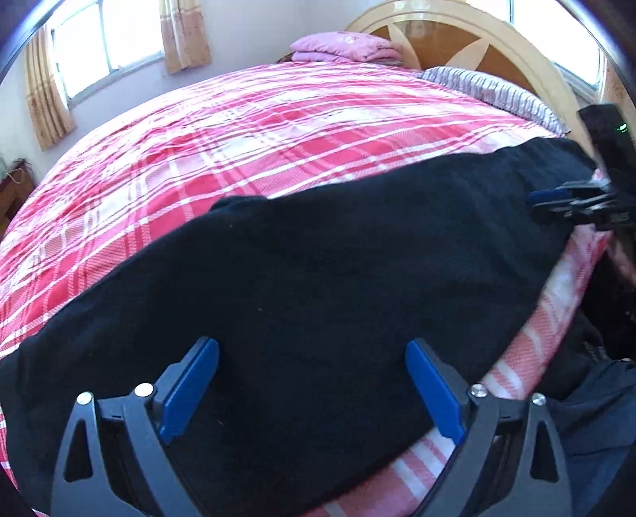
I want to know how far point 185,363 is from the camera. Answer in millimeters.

81 millimeters.

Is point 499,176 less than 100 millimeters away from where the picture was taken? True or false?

False.

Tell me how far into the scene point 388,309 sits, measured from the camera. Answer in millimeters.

117 millimeters.

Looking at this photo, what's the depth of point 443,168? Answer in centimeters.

17.8 centimeters.

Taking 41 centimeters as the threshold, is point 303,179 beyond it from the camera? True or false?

False.

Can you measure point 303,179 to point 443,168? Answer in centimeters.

12.4 centimeters.

